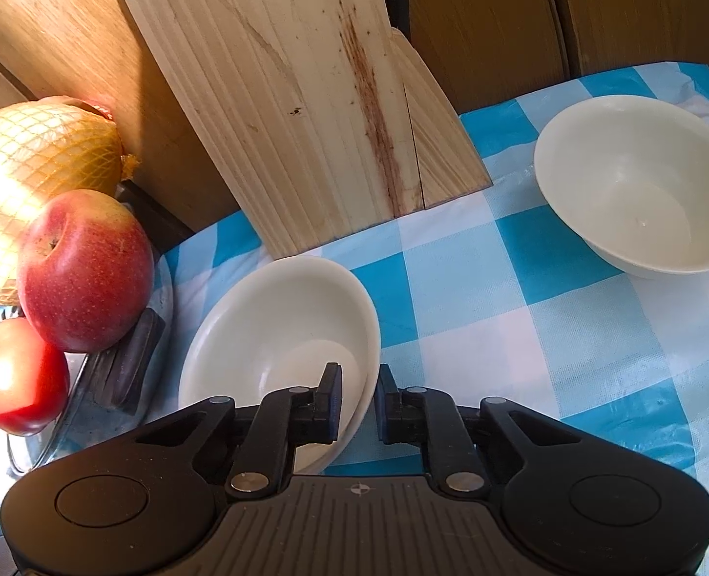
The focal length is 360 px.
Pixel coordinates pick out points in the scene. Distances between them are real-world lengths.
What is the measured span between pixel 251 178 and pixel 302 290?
77 millimetres

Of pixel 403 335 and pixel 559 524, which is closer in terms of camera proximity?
pixel 559 524

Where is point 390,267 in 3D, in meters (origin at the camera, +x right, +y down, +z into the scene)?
(0.021, -0.012, 0.209)

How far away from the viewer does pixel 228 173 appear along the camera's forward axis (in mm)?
193

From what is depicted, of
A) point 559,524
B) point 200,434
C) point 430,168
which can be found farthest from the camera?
point 430,168

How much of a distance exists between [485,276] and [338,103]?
0.114 metres

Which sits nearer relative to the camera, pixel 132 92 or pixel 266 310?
pixel 266 310

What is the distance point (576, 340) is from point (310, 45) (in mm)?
177

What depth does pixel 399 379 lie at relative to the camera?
0.172 m

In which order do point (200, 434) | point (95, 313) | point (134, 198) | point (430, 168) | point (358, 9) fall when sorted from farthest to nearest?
point (134, 198)
point (430, 168)
point (95, 313)
point (358, 9)
point (200, 434)

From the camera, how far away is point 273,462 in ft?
0.205

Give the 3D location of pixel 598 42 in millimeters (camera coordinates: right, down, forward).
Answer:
(180, -183, 178)

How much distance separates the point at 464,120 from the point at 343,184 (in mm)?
116

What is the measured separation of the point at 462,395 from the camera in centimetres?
15.3

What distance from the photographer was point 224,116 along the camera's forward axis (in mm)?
163

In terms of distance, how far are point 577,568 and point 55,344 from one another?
219 millimetres

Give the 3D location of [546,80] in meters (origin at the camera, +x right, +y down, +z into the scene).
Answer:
(0.146, -0.159, 0.218)

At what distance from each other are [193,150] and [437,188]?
19.5cm

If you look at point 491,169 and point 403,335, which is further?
point 491,169

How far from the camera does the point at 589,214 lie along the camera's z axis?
0.151 m

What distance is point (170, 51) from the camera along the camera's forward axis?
0.422 ft

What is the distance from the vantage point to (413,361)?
173 mm

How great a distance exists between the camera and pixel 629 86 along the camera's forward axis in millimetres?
183
